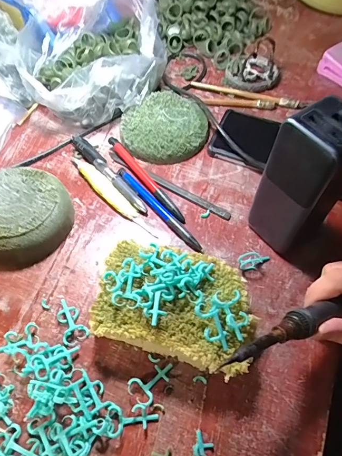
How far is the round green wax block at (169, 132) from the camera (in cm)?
41.5
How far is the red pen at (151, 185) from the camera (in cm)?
38.4
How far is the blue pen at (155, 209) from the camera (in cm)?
36.7
